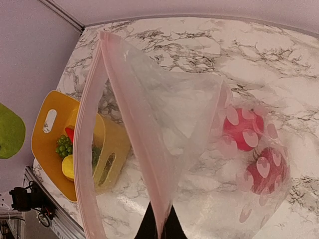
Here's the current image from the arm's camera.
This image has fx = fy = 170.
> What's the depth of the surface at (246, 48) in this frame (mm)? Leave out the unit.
343
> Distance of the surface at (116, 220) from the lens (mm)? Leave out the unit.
383
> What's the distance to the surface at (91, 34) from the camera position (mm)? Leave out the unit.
634
